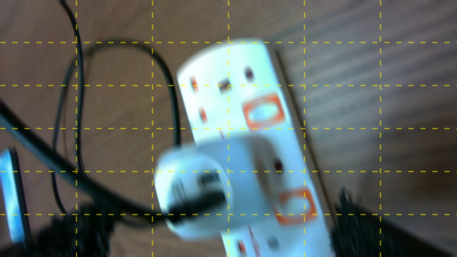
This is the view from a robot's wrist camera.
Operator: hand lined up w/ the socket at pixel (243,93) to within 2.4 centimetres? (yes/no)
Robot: No
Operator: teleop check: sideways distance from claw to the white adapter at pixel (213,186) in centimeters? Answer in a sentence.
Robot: That's 0.6 centimetres left.
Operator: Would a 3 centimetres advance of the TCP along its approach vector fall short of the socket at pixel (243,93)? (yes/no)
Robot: Yes
